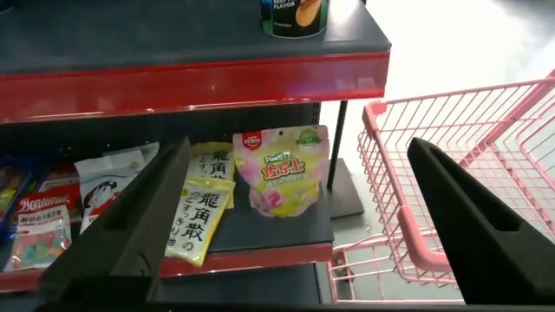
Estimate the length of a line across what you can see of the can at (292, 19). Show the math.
Real size: about 5.8 cm
Edges: (262, 19), (327, 19)
Size in the image = 327 - 262 = 65 px
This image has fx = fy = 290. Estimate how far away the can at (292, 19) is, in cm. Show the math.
Depth = focal length * real size / size in the image = 290 * 5.8 / 65 = 25.9 cm
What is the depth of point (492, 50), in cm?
206.5
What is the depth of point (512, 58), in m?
2.003
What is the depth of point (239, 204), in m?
0.623
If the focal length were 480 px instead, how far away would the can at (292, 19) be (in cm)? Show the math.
Depth = focal length * real size / size in the image = 480 * 5.8 / 65 = 42.8 cm
